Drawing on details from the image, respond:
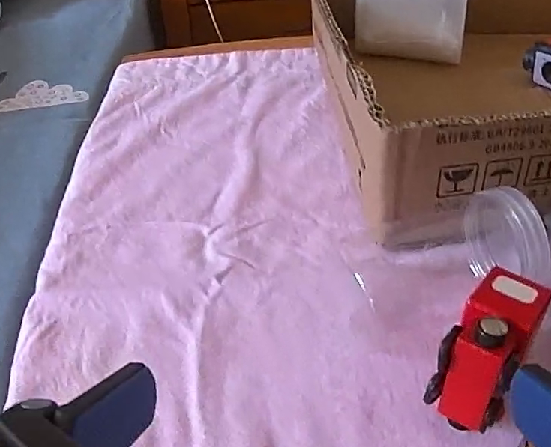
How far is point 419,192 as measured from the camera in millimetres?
259

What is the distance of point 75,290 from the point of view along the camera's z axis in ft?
0.921

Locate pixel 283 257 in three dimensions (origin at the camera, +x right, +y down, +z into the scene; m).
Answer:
(0.004, 0.017, 0.289)

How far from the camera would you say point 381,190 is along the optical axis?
0.259 metres

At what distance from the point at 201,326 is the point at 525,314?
146mm

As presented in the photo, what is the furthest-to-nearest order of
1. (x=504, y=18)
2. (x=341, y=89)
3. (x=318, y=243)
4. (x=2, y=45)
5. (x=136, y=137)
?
1. (x=2, y=45)
2. (x=504, y=18)
3. (x=136, y=137)
4. (x=341, y=89)
5. (x=318, y=243)

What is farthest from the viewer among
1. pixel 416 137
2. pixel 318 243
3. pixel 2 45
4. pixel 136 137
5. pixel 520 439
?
pixel 2 45

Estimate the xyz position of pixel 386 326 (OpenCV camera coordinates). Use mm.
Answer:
(50, 47, 250)

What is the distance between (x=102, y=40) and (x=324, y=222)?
0.579 metres

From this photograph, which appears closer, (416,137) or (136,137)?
(416,137)

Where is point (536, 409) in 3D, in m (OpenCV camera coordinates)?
(0.058, 0.042, 0.111)

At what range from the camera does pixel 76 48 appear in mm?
730

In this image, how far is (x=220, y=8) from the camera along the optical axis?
2.994 feet

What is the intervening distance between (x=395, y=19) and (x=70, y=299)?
0.972ft

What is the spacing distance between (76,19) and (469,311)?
0.806 m

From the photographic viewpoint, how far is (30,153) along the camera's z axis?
53.8 centimetres

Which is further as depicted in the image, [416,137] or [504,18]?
[504,18]

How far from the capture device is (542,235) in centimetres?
22.5

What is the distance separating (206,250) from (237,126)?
0.390 ft

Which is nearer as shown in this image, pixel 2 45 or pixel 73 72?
pixel 73 72

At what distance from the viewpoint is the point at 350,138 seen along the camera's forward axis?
317mm

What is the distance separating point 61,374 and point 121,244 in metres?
0.086

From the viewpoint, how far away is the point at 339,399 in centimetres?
22.5
